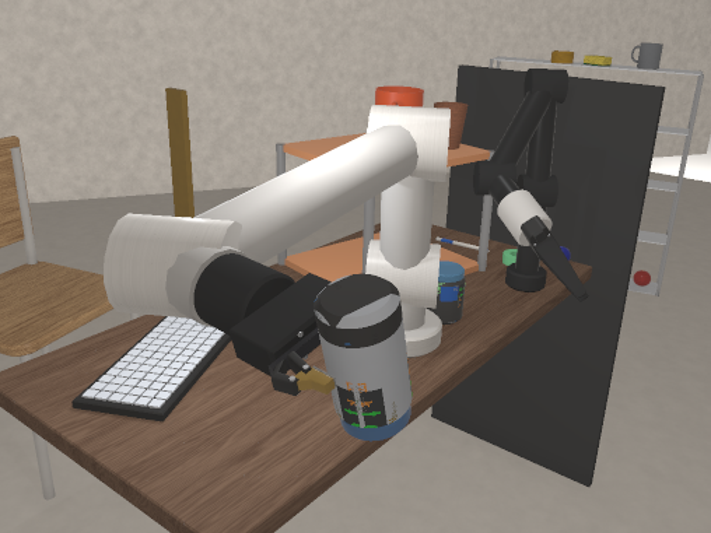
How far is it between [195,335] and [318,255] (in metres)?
0.405

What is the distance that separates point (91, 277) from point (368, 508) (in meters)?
1.041

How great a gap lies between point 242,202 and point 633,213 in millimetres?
1182

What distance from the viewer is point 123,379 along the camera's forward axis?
0.969 m

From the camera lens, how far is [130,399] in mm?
924

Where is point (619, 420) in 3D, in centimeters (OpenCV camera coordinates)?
(86.5, 50.4, 222.2)

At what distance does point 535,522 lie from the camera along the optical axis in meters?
1.791

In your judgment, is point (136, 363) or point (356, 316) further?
point (136, 363)

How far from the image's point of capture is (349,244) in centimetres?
150.1

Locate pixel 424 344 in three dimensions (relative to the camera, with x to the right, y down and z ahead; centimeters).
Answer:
(10.9, 12.3, 107.1)

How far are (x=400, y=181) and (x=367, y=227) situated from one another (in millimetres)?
213

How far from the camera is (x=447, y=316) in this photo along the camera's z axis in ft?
3.836

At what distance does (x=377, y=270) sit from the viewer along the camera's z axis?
1.041m

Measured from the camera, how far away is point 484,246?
1.389 meters

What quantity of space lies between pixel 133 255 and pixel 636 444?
6.210 ft

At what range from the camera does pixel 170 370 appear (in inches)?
39.17

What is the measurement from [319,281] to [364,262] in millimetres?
571

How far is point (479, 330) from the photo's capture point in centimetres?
116.4

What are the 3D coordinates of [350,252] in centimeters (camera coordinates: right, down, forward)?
(-1.0, -3.0, 145.4)
